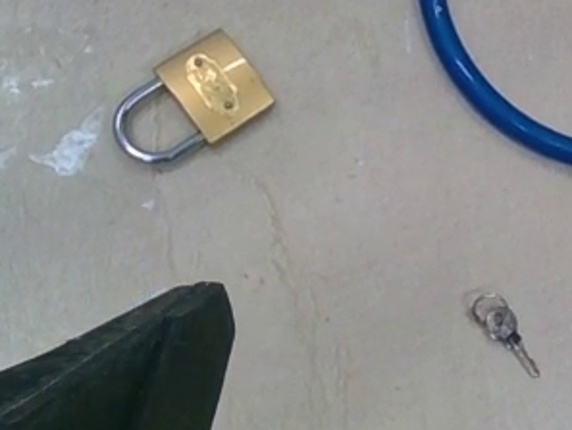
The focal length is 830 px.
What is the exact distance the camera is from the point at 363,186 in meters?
0.347

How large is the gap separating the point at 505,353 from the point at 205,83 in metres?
0.164

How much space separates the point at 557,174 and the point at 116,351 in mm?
279

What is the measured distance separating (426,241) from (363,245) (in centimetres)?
2.7

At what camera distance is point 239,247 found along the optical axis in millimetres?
340

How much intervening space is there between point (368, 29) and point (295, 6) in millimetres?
32

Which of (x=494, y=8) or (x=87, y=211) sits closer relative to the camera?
(x=87, y=211)

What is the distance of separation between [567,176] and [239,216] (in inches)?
5.62

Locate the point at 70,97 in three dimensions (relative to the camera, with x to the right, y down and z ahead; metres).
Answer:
(-0.079, -0.045, 0.342)

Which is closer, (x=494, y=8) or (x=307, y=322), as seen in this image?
(x=307, y=322)

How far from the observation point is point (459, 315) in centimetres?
34.4

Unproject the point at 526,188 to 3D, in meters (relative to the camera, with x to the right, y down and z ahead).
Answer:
(0.105, -0.011, 0.352)

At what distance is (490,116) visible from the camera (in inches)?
13.70

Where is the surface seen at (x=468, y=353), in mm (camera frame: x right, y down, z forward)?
(76, 58, 342)

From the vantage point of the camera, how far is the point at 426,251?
13.61 inches

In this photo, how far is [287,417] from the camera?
1.094 feet

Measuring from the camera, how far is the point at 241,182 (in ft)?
1.125

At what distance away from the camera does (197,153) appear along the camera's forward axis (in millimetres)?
343

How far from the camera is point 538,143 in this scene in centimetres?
34.7
